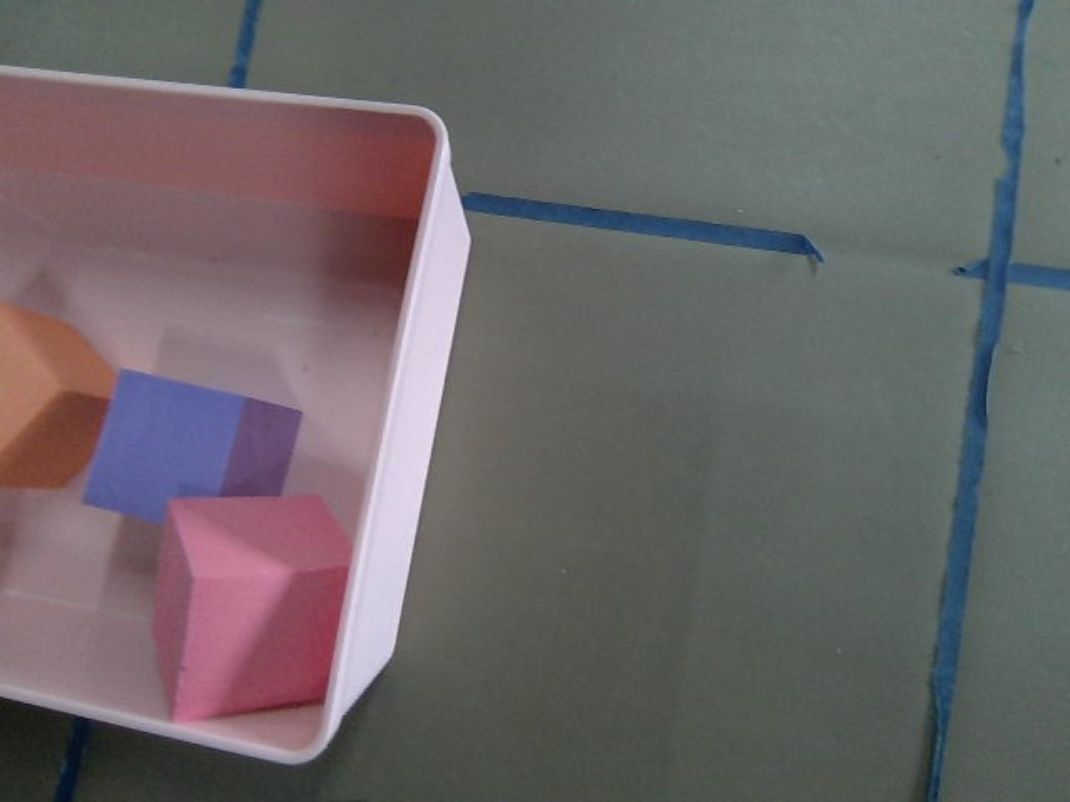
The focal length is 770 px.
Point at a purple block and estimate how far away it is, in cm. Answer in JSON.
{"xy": [176, 438], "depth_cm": 33.0}
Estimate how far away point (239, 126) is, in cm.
32.8
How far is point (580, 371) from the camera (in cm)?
37.9
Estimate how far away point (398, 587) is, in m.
0.36
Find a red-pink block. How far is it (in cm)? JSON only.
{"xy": [254, 568], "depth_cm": 27.9}
